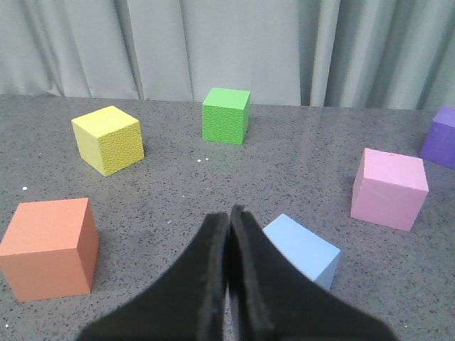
In the image, should the green cube at (226, 106) move up or down to reach the pink cube at (391, 186)?
A) down B) up
Answer: A)
Does the yellow cube at (108, 133) have a width below 0.2 meters?
A) No B) Yes
Answer: B)
Relative position in the image: is the purple cube at (438, 149) right or left of the yellow cube at (108, 133)?
A) right B) left
Answer: A)
Using the pink cube at (391, 186) as the origin, is the yellow cube at (108, 133) up or down along the image's vertical axis?
A) up B) down
Answer: A)
